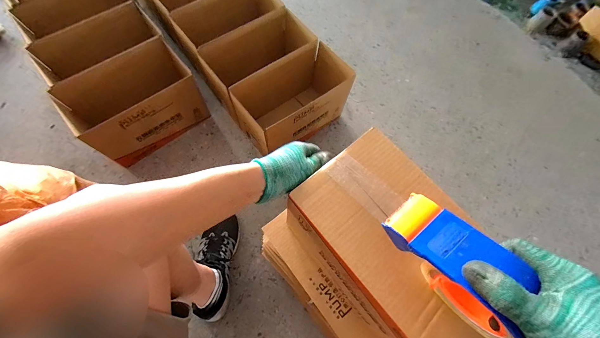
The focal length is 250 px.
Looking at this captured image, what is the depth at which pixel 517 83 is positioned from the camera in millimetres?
1017

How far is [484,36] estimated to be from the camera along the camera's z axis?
3.589 feet

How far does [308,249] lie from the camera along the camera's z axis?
526mm

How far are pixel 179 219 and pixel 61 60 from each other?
908mm

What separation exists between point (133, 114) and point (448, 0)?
4.614 ft

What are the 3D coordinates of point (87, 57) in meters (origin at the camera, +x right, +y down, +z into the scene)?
(-0.718, -0.375, 0.852)

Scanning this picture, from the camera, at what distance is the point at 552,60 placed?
1.07 metres

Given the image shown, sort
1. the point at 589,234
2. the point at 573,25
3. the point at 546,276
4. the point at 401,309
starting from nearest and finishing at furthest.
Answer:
the point at 546,276, the point at 401,309, the point at 589,234, the point at 573,25

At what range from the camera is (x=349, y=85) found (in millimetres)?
783

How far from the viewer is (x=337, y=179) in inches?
13.97

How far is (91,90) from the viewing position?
0.79 metres

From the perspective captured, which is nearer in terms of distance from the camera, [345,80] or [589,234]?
[345,80]

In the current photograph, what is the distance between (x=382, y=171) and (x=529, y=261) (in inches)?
7.20

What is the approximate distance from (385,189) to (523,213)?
806 mm

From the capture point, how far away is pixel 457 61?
3.428 feet

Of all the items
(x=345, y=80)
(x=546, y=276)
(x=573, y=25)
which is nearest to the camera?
(x=546, y=276)

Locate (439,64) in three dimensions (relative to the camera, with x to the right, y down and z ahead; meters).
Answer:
(0.579, -0.432, 1.044)

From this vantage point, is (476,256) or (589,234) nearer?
(476,256)

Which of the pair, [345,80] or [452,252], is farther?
[345,80]

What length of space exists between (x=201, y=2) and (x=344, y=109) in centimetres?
59.8

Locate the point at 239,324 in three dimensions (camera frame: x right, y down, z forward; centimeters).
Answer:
(-16.6, 42.8, 69.5)

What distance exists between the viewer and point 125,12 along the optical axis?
84.6cm

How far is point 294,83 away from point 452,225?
737mm
